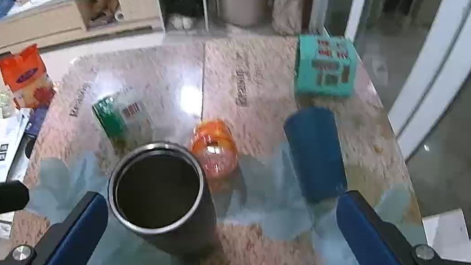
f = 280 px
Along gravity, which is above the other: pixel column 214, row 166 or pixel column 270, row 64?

Pixel column 214, row 166 is higher.

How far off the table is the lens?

The camera is at 342 millimetres.

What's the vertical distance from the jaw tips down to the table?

The drop is 218 millimetres.

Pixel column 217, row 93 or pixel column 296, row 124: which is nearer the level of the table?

Pixel column 217, row 93 is lower.

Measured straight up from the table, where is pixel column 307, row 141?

It's 55 millimetres up.

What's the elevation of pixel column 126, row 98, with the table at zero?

It's 54 millimetres up.

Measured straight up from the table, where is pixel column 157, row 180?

Its height is 132 millimetres.

